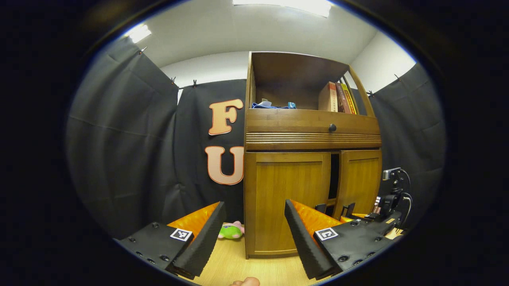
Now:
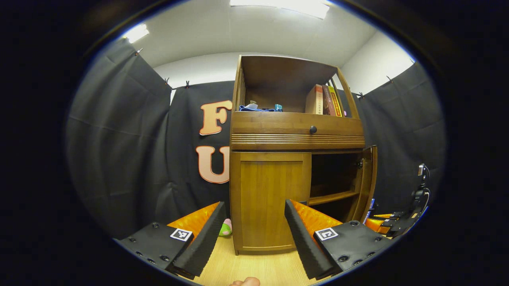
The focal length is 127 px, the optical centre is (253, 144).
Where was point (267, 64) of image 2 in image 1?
[277, 61]
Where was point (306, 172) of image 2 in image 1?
[325, 173]
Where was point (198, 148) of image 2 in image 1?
[207, 149]
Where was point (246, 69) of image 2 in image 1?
[257, 66]
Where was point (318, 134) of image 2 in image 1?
[337, 133]
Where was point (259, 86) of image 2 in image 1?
[270, 84]
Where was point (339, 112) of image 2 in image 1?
[353, 110]
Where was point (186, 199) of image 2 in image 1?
[195, 201]
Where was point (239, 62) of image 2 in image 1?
[250, 58]
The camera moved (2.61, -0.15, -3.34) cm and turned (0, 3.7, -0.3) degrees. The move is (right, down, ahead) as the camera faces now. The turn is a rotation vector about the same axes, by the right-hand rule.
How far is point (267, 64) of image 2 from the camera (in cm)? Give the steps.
Same point in image 1: (277, 61)
Lens distortion: too large to triangulate
Depth by eye ≈ 61.5 cm
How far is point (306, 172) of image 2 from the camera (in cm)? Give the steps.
Same point in image 1: (325, 173)
Lens distortion: too large to triangulate
Depth by eye ≈ 40.1 cm
